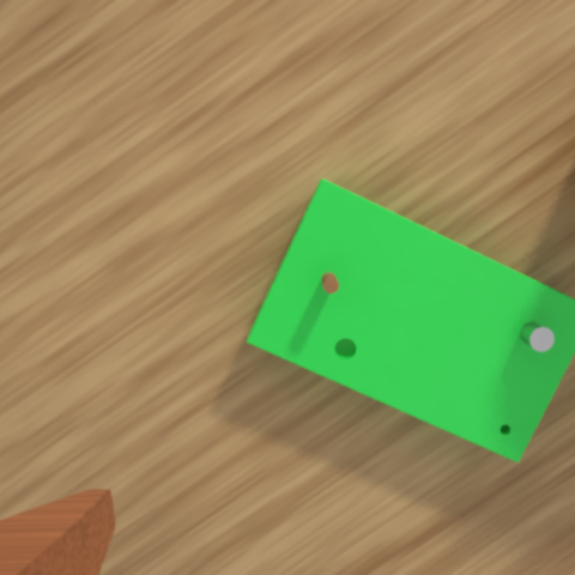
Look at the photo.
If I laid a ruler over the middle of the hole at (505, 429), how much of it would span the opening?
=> around 0.5 cm
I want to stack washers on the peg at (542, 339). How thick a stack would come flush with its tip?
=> around 1.2 cm
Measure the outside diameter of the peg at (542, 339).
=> around 1.0 cm
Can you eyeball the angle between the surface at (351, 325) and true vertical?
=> around 90°
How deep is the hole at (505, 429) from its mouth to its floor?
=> around 0.6 cm
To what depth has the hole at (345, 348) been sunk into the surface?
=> around 0.6 cm
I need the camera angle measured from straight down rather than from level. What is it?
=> around 8°
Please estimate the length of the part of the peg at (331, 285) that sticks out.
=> around 1.9 cm
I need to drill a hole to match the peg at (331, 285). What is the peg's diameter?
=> around 0.6 cm
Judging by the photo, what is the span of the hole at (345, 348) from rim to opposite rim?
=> around 0.9 cm
